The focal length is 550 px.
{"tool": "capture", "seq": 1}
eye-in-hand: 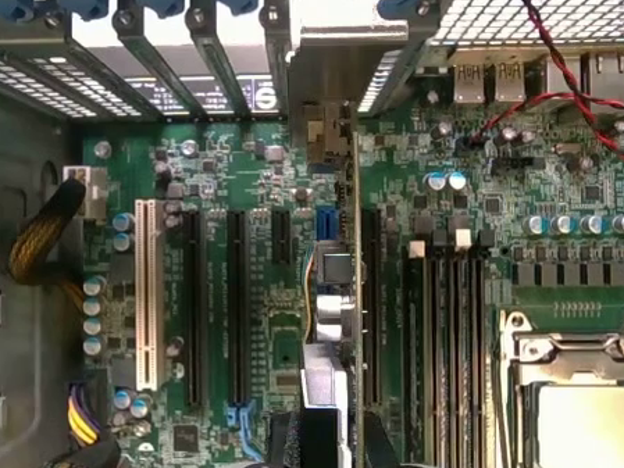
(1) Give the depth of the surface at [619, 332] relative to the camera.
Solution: 25.8 cm
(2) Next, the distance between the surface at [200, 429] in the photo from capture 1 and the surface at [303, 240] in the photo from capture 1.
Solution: 10.2 cm
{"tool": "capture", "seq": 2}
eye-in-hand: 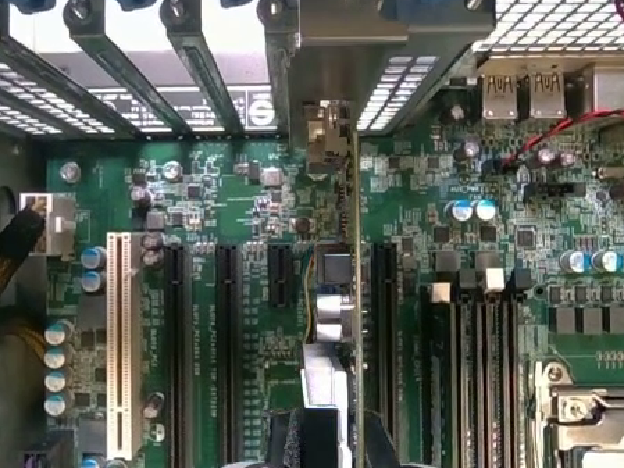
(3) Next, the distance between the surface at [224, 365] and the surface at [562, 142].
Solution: 16.2 cm
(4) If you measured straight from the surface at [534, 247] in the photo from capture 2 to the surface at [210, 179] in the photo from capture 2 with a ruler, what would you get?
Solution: 13.3 cm
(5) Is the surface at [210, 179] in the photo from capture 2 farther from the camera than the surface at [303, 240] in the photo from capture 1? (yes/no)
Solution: no
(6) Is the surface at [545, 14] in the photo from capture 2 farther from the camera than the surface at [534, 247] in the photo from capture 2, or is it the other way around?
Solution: the surface at [534, 247] in the photo from capture 2
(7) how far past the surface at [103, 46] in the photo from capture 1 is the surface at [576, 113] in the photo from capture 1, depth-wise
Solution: 8.9 cm
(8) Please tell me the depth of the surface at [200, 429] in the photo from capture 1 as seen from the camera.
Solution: 25.6 cm
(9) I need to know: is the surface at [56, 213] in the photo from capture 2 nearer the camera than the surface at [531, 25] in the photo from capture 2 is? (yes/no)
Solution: no
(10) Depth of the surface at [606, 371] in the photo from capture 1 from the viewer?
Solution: 25.3 cm
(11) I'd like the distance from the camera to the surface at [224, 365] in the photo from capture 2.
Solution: 21.5 cm
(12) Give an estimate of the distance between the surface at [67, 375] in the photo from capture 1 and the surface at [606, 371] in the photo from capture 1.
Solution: 24.8 cm
